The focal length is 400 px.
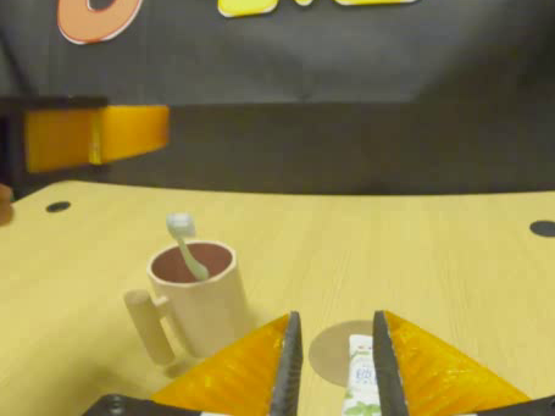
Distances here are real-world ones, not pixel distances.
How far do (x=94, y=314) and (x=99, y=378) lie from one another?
0.113m

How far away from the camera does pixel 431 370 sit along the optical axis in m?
0.099

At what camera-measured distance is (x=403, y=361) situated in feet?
0.348

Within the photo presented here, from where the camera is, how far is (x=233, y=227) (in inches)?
23.50

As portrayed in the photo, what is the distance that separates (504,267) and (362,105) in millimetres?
348

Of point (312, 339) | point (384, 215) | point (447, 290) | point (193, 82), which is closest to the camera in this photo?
point (312, 339)

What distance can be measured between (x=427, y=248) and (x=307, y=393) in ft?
0.920

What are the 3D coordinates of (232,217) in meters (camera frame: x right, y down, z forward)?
(-0.074, 0.019, 0.635)

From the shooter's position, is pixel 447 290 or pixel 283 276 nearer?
pixel 447 290

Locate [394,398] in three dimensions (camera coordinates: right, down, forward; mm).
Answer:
(27, 58, 88)

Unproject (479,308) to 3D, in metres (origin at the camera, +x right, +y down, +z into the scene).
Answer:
(0.199, 0.125, 0.350)

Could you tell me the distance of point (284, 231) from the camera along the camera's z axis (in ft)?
1.881

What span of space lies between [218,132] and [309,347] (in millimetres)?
472

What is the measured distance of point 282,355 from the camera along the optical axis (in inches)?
4.69

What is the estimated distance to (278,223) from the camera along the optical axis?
597mm

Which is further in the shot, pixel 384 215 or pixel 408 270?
pixel 384 215

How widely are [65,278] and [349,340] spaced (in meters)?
0.380

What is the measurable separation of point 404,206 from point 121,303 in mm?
448

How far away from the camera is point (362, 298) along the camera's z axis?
40.4cm

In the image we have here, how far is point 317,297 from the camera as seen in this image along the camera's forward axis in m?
0.417

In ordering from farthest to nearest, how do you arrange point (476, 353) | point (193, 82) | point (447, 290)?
point (193, 82) > point (447, 290) > point (476, 353)

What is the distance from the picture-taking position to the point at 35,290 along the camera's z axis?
17.50 inches
